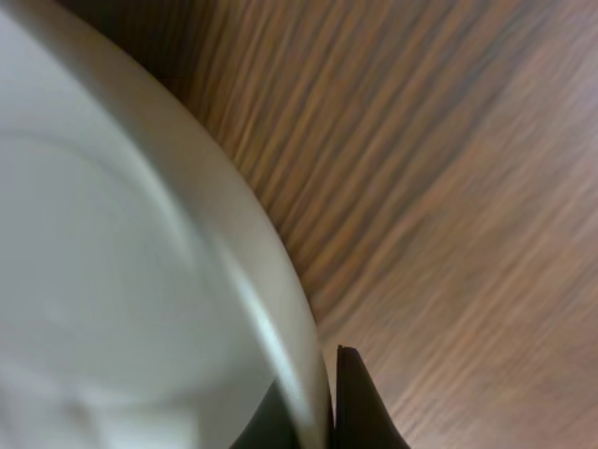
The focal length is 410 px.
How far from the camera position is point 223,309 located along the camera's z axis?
0.369 feet

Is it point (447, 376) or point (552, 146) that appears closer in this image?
point (552, 146)

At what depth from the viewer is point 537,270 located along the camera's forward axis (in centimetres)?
9.2

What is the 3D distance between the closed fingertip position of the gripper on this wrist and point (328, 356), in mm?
21

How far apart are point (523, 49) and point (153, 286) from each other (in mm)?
109

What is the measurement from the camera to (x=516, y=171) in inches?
3.36

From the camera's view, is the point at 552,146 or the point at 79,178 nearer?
the point at 552,146

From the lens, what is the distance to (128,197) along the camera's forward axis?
0.11m

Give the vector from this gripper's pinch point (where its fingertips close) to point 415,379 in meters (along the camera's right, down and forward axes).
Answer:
(0.029, 0.008, 0.015)

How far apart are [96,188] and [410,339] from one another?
3.73 inches

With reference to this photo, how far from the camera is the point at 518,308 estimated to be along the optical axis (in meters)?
0.10

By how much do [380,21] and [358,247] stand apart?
0.05 metres

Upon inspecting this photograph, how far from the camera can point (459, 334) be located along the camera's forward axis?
0.10m

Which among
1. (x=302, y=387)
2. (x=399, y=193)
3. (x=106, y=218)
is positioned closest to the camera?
(x=302, y=387)

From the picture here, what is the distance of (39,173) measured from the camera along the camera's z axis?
11.6 centimetres

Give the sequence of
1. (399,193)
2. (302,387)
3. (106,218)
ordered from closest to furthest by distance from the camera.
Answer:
(302,387), (399,193), (106,218)

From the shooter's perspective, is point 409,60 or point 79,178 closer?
point 409,60

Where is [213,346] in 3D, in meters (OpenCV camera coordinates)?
(-0.025, 0.035, 0.118)

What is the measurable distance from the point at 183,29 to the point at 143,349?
0.305 ft

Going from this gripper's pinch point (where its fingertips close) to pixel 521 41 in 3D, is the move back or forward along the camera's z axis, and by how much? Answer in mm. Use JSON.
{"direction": "back", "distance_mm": 18}

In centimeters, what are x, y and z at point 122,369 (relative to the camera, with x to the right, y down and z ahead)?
(-5.7, 4.7, 13.2)

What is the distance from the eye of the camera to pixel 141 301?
0.398 ft

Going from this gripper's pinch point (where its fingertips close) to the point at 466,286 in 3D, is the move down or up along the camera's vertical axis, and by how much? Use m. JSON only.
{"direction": "up", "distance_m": 0.019}

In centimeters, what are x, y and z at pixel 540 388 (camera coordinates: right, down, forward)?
(6.3, 4.3, 10.2)

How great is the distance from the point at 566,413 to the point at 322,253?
7.7cm

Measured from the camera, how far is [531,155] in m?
0.08

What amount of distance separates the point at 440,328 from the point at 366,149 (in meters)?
0.05
